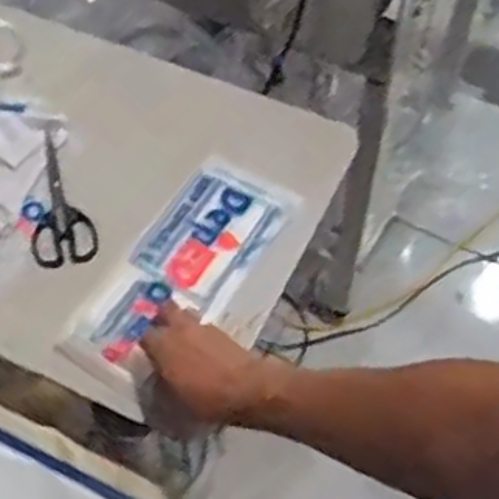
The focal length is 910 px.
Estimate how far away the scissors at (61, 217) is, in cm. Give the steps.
Edge pixels: (52, 130), (35, 262)
Real size across the view ≈ 14.0 cm
Size in the image = √((52 - 35)² + (262 - 130)²) = 133 px
Distance = focal length × real size / size in the image = 910 × 14.0 / 133 = 95.8 cm
